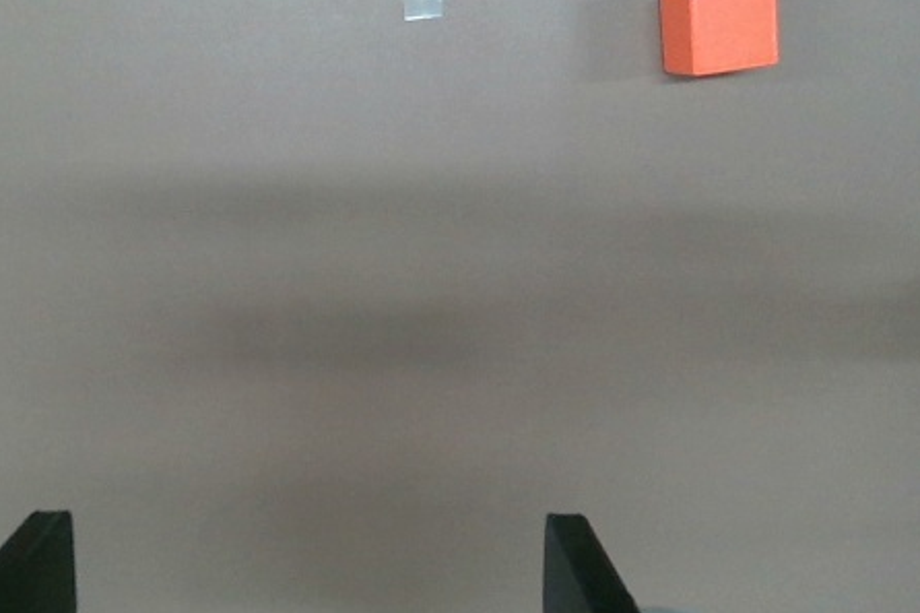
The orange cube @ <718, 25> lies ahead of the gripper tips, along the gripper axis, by 30.2 centimetres.
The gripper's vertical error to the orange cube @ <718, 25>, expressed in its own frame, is 15.2 centimetres up.
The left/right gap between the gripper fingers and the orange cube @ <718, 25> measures 21.3 centimetres right.
